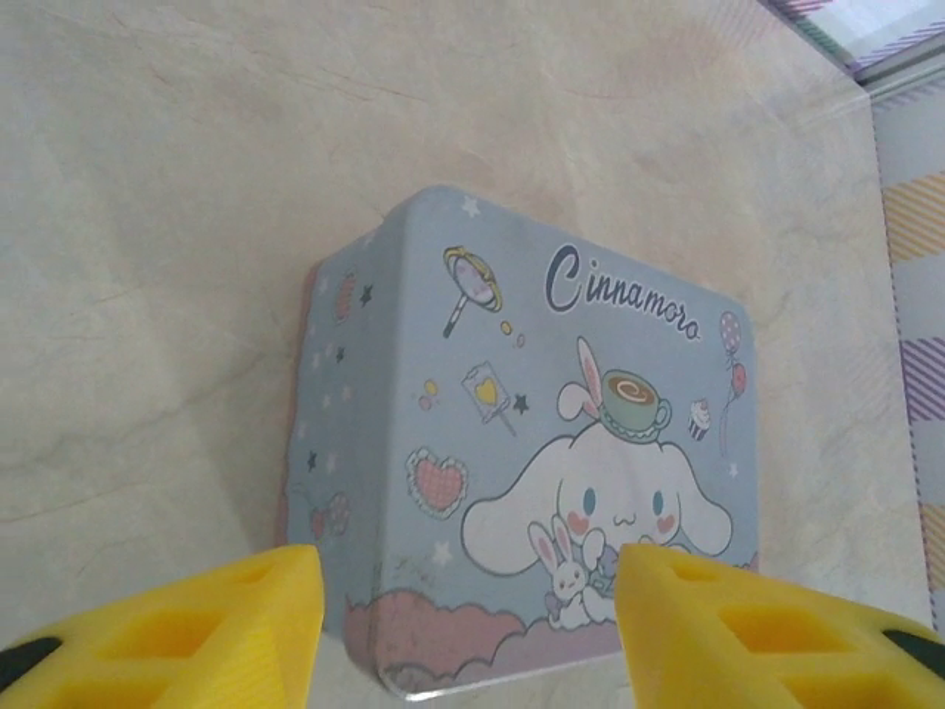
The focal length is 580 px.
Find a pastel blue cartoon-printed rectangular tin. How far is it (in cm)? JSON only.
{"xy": [526, 405], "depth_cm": 16.4}
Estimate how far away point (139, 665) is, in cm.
5.8
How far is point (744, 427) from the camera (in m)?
0.235
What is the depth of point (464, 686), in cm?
14.1
